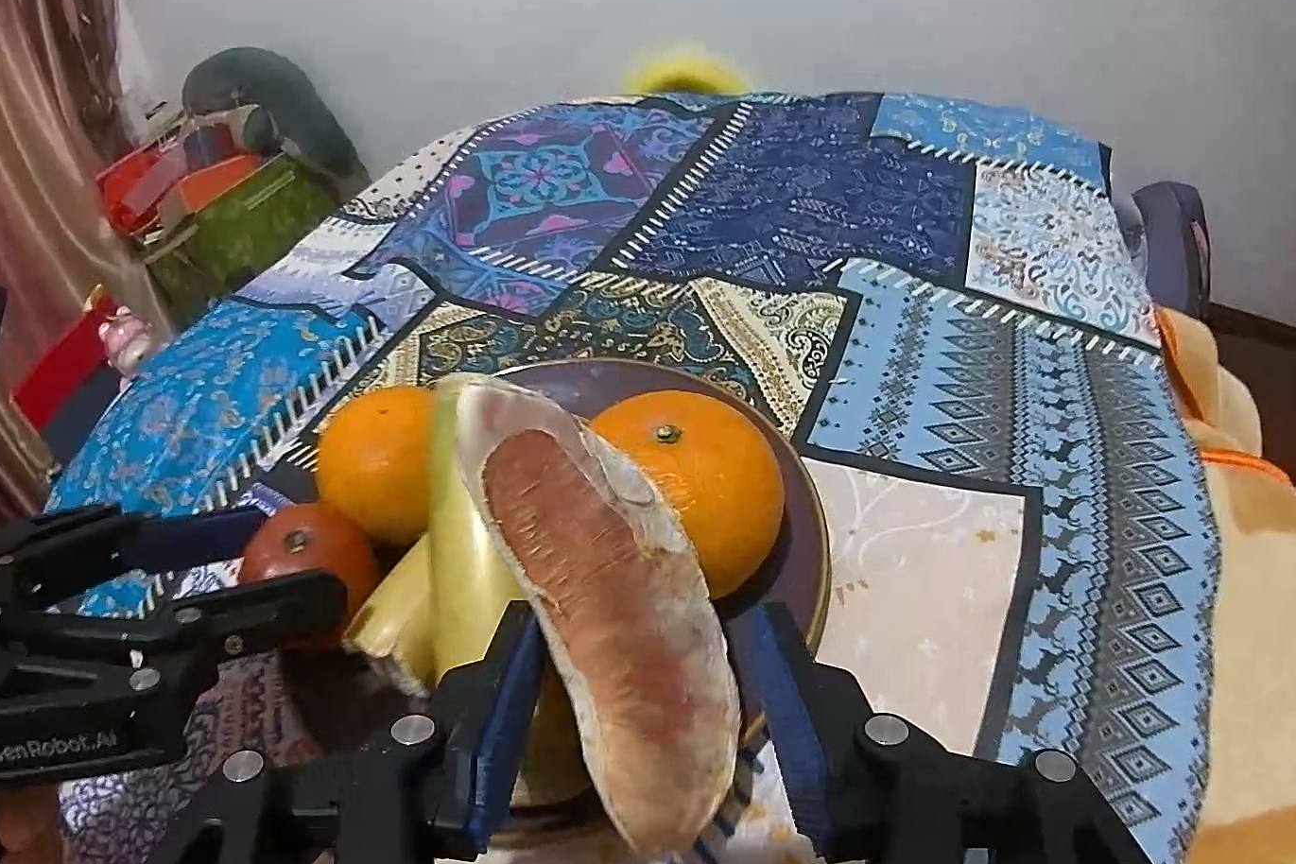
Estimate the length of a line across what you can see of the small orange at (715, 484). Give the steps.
True size ~ 5.8 cm
Edge pixels: (650, 392), (766, 556)
Size in the image = sqrt((766 - 650)**2 + (556 - 392)**2) = 201 px
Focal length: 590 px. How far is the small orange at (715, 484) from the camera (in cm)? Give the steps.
Distance = focal length * true size / size in the image = 590 * 5.8 / 201 = 17.0 cm
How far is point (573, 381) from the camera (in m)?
0.245
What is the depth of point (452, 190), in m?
0.374
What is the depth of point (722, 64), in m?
0.962
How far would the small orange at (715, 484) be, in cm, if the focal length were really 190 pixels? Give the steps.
Distance = focal length * true size / size in the image = 190 * 5.8 / 201 = 5.5 cm
